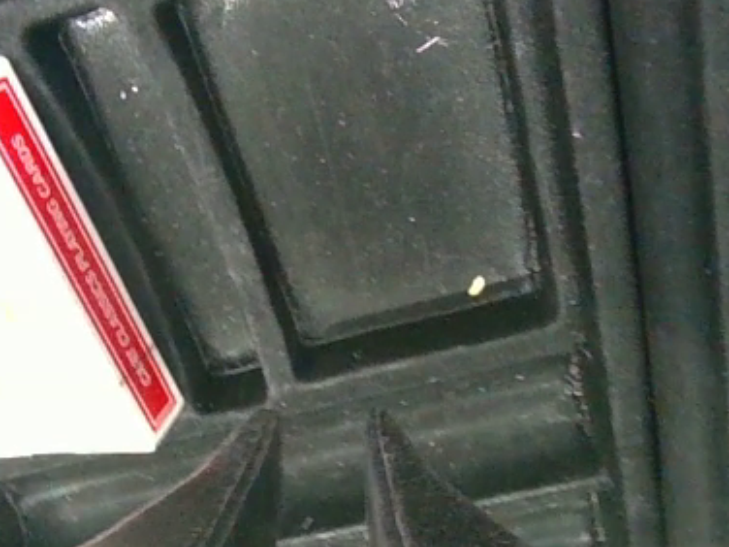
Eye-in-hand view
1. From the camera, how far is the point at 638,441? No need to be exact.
18 centimetres from the camera.
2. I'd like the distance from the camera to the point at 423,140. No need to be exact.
18 centimetres or so.
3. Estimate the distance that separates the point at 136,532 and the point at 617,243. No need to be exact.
I'd say 11 centimetres.
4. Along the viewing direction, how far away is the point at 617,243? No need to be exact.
16 centimetres or so.
